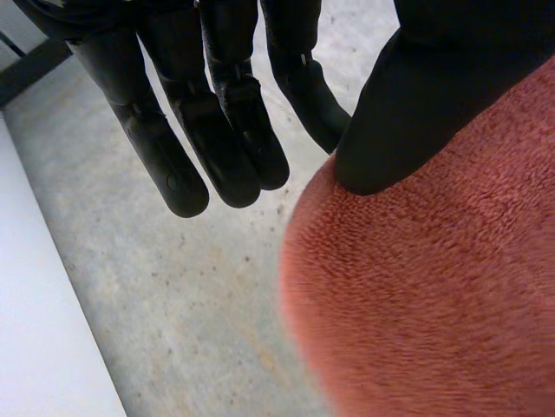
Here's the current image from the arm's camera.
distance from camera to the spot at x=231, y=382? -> Somewhere near 0.495 meters.
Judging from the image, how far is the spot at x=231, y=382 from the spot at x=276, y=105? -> They're about 0.519 meters apart.
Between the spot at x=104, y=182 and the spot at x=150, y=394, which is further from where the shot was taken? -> I think the spot at x=104, y=182.
